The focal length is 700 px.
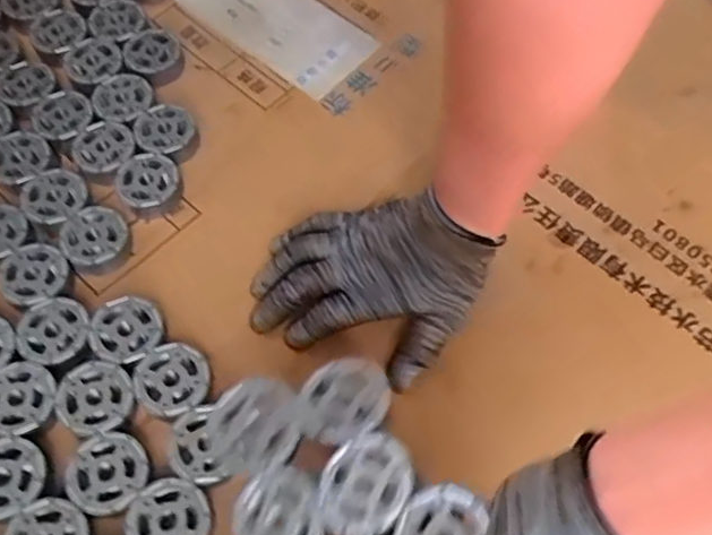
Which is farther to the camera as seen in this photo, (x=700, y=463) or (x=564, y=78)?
(x=564, y=78)

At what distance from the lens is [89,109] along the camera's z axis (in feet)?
1.960

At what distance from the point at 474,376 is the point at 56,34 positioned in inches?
18.99

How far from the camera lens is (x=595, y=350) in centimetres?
53.6

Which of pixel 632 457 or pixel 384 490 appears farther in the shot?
pixel 384 490

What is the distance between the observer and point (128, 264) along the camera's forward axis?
21.54 inches

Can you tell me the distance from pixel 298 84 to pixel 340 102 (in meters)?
0.043

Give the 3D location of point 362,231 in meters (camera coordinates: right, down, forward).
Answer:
(0.005, -0.027, 0.520)

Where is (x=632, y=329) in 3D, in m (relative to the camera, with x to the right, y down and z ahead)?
(0.212, 0.048, 0.540)

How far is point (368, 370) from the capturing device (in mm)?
411

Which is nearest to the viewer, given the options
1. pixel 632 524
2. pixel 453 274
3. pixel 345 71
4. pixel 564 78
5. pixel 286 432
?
pixel 632 524

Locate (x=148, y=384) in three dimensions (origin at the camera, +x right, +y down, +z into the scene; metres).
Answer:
(-0.144, 0.081, 0.483)

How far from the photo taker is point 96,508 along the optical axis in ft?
1.447

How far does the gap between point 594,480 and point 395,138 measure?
0.411 m

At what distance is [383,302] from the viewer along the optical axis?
0.495m

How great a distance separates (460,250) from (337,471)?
0.652 feet

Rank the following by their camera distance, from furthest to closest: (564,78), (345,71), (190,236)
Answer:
(345,71)
(190,236)
(564,78)

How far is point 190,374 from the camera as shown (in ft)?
1.605

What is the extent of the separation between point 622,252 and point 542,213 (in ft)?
0.227

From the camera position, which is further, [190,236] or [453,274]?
[190,236]

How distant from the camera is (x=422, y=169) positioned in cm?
58.6

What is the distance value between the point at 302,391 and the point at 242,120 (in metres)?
0.296

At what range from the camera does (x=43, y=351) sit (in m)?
0.495
